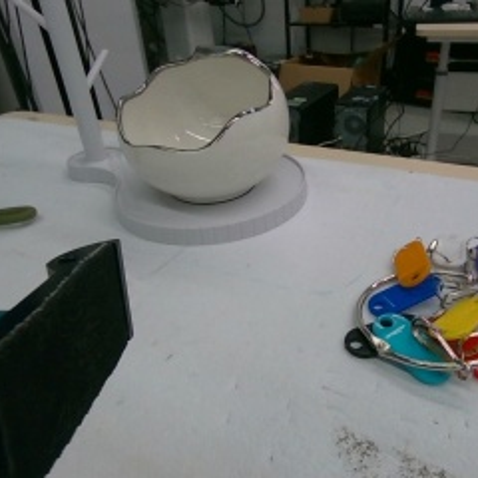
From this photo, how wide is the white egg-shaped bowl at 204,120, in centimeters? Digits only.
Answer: 12.2
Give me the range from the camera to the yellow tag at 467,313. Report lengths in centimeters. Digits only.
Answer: 22.7
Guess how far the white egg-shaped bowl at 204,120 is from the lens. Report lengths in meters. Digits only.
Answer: 0.388
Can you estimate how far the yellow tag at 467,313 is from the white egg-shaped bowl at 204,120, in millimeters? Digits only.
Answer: 275
